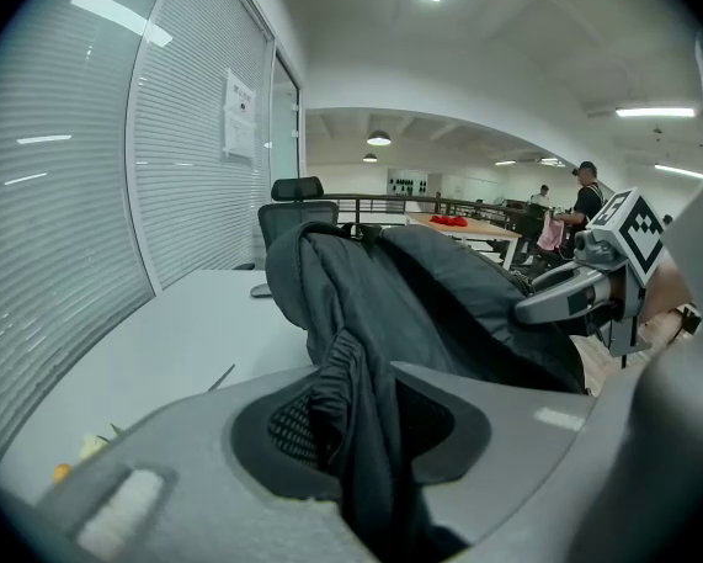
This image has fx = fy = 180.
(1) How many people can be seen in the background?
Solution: Two people
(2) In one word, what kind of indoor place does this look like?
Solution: Office
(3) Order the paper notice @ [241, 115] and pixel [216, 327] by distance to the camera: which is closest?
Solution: Pixel [216, 327]
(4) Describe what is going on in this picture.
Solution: A gripper is holding part of a dark bag or piece of fabric over a pale table, and another gripper with a black-and-white patterned marker is at the right. A wall of glass with closed blinds runs along the left. Behind the table are an office chair, a railing and a wooden-topped table with red items on it.
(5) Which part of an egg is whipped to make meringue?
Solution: The egg white
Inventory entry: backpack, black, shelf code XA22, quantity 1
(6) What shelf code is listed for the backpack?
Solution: The shelf code listed for the backpack is XA22.
